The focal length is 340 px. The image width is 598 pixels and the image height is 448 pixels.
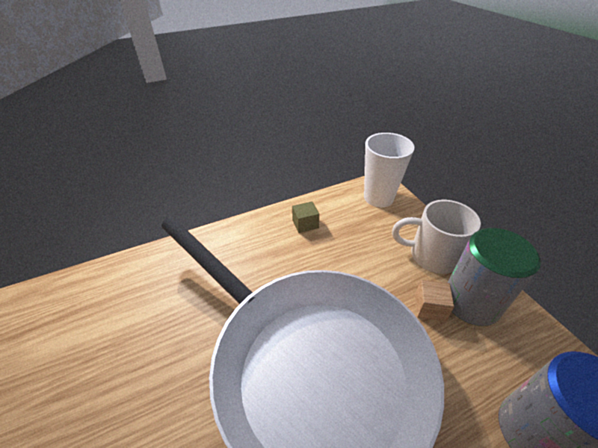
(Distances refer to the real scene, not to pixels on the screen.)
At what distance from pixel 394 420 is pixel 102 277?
430 mm

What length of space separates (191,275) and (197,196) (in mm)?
1394

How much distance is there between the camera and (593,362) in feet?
0.938

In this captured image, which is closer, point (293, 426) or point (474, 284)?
point (293, 426)

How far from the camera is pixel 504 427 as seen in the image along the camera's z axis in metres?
0.336

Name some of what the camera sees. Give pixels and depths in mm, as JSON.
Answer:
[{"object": "cup", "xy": [385, 168], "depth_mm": 528}, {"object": "mug", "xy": [436, 243], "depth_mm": 456}, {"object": "can", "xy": [491, 275], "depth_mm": 365}, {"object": "pan", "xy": [319, 363], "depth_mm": 393}]

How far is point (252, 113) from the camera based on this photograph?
2499mm

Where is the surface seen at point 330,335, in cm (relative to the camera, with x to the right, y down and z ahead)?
(4.0, 13.9, 41.8)

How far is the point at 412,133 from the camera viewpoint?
2.280m

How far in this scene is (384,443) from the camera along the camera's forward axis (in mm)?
336

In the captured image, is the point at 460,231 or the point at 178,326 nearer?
the point at 178,326

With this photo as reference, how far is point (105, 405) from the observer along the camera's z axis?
0.366 metres

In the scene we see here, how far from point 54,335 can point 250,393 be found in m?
0.265

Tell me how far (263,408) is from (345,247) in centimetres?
25.8

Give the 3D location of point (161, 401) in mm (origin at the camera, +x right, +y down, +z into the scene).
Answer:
(-151, 195, 369)

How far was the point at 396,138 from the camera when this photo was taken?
56.3 cm

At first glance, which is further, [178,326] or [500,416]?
[178,326]

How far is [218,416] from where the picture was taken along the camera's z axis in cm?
31.8
